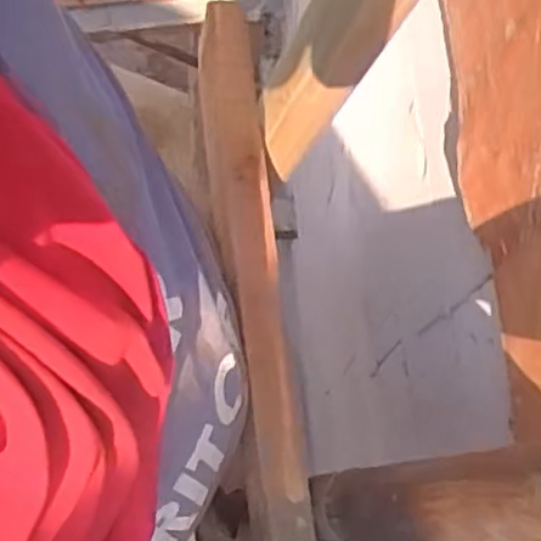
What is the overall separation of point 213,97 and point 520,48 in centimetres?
26.5

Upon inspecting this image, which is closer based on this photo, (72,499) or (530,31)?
(72,499)

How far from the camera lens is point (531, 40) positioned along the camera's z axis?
51.0 centimetres

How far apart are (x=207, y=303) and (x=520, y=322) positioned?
235 millimetres

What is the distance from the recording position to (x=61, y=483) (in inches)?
11.23

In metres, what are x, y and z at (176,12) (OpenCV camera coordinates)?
(-0.248, -0.679, 2.074)

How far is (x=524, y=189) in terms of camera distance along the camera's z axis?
524 mm

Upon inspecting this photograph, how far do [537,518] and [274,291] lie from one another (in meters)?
0.35

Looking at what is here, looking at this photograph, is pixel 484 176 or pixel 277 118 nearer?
pixel 484 176

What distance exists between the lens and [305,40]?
22.40 inches

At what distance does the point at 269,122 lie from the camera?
668 mm

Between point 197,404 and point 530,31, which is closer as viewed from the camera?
point 197,404

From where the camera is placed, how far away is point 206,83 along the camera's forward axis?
0.68 metres

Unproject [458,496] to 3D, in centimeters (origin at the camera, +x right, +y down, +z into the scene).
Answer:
(9.2, 11.1, 37.6)

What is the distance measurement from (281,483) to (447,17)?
40.6 cm

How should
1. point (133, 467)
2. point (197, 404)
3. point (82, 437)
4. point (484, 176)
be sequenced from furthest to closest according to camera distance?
point (484, 176), point (197, 404), point (133, 467), point (82, 437)

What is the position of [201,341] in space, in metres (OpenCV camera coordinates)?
(-0.040, 0.041, 0.446)

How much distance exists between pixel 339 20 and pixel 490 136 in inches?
5.45

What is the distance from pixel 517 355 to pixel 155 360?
303mm

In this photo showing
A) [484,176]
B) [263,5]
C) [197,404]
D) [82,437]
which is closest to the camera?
[82,437]

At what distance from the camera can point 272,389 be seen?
2.033 ft

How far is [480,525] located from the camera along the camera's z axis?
351 mm

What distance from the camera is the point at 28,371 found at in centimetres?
25.7
